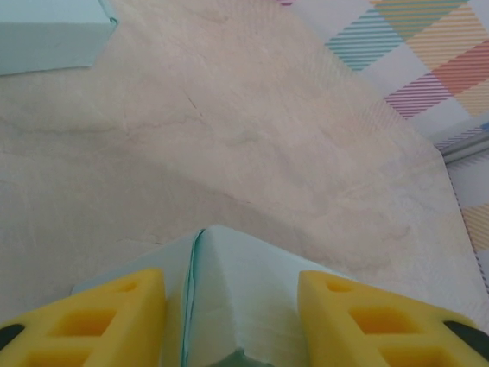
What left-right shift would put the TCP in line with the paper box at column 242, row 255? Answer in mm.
right by 4 millimeters
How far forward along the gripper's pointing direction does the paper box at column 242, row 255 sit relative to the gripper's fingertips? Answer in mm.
14 millimeters
